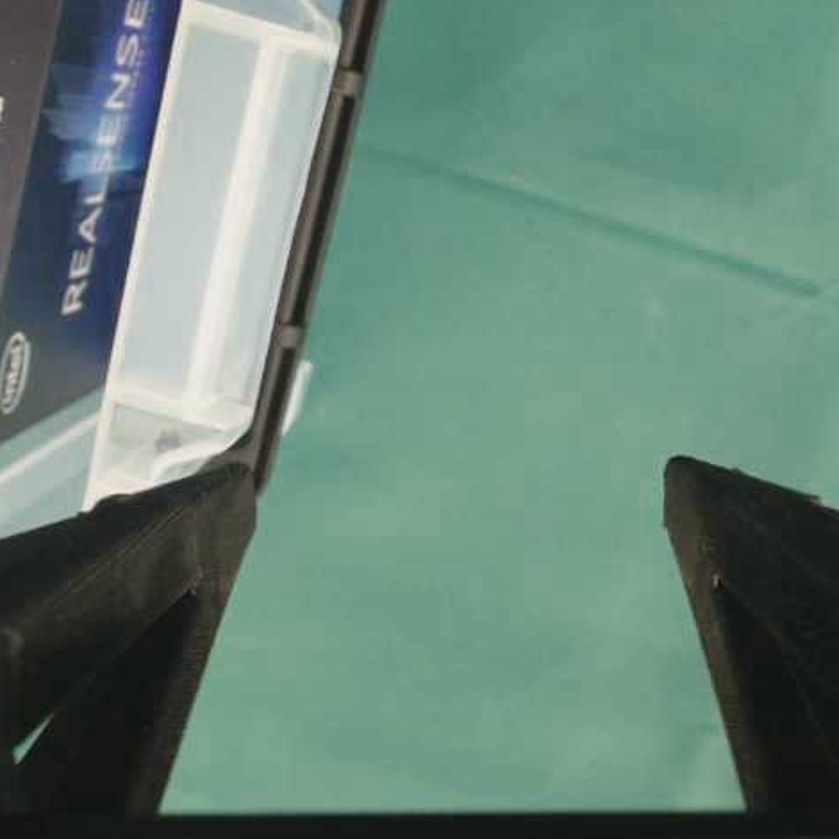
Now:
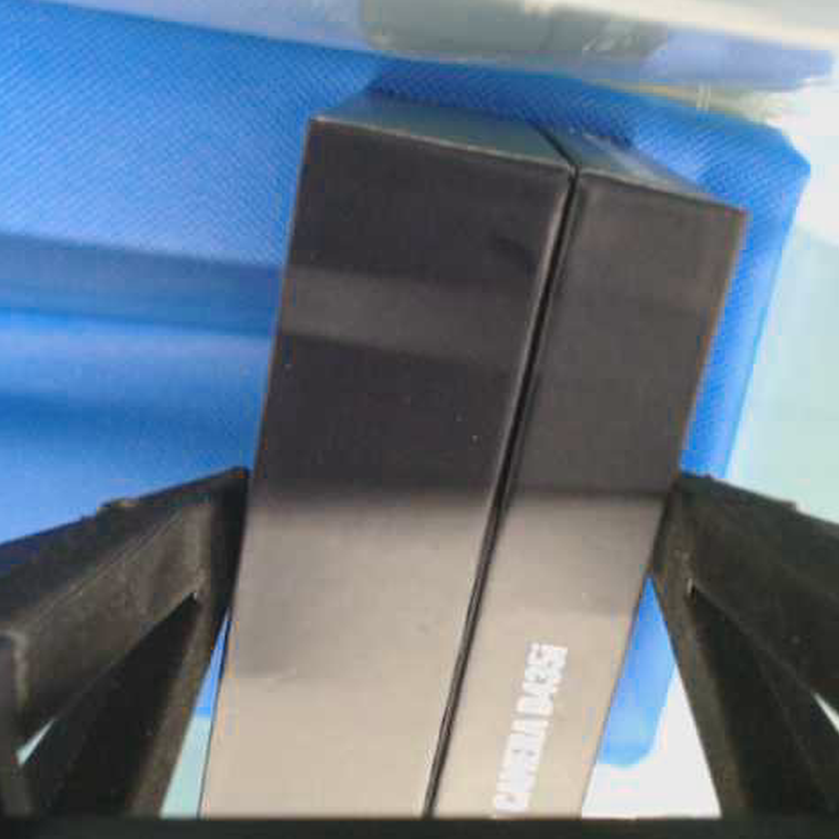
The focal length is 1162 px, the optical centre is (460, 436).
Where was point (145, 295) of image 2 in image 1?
out of view
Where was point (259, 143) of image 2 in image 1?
out of view
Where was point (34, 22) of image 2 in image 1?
out of view
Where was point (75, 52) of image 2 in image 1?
out of view
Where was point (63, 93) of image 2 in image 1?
out of view
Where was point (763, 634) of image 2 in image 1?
on the gripper
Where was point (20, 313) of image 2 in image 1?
out of view
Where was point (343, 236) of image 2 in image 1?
out of view
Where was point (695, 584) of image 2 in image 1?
on the gripper
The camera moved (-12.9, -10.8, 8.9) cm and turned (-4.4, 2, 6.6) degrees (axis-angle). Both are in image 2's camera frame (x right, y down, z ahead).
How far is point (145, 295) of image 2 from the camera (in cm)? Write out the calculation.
Match in image 1: out of view, so can't triangulate
Depth ~ 22.9 cm
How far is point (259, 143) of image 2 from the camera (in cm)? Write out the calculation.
Match in image 1: out of view, so can't triangulate
Depth ~ 21.5 cm
